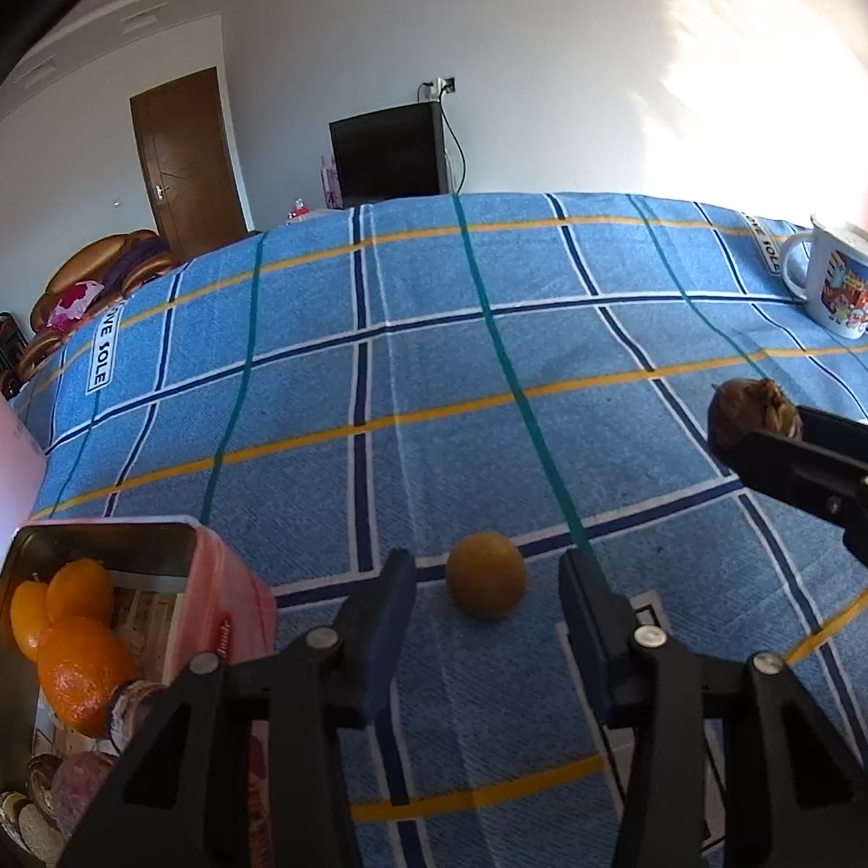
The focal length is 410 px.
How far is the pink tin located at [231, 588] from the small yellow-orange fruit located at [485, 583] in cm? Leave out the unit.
7.8
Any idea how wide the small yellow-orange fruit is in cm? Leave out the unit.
2.5
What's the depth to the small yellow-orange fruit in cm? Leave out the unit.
11.7
